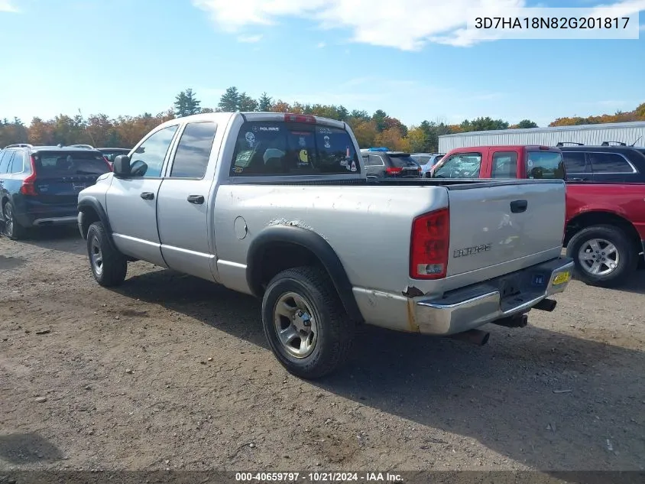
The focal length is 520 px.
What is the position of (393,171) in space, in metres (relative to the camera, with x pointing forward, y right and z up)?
(16.22, 2.24, 2.21)

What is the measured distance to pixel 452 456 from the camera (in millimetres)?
3007

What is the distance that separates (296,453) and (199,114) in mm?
3623

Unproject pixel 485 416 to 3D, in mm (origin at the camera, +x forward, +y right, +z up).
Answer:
(3441, 1087, -1161)

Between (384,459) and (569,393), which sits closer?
(384,459)

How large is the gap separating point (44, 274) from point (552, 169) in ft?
24.9

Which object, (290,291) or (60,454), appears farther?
(290,291)

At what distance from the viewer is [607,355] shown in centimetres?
446

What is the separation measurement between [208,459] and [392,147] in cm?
5994

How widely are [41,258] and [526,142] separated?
3109 centimetres

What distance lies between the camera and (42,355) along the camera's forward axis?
453 cm

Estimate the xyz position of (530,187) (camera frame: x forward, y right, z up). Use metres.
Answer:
(3.75, 1.51, 0.39)

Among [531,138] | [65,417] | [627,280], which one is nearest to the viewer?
[65,417]

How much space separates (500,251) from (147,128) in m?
54.5

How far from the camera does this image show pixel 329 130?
5.42 meters

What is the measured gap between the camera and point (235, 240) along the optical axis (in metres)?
4.26

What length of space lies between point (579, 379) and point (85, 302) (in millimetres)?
5208

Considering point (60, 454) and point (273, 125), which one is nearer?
point (60, 454)

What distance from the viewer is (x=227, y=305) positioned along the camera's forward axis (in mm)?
5891

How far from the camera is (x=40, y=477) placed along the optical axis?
2851mm

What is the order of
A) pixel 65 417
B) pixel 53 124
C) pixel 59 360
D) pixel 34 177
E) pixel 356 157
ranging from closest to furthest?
pixel 65 417 → pixel 59 360 → pixel 356 157 → pixel 34 177 → pixel 53 124

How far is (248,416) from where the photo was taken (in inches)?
136

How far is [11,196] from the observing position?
1012 centimetres
